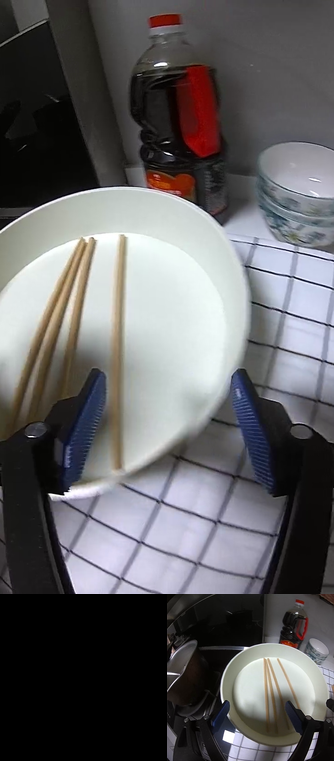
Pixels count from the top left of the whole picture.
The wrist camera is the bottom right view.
does pixel (252, 614) exceed 10 cm in distance from the camera
Reply YES or NO.
=> YES
what depth is the metal pot located at (193, 679) at
=> About 14 cm
Please report the distance between the lens and the large white plate located at (320, 676).
=> About 17 cm
Check: the dark soy sauce bottle located at (294, 628) nearer than 8 cm to camera? Reply YES or NO.
=> NO
Based on this photo, what's the distance between the large white plate located at (320, 676) and pixel (255, 641)?
=> About 29 cm
Please identify which of pixel (255, 641) and pixel (245, 657) is nearest the camera.
=> Pixel (245, 657)
Tell me which of pixel (255, 625) and pixel (302, 693) is more distant from the lens.
=> Pixel (255, 625)
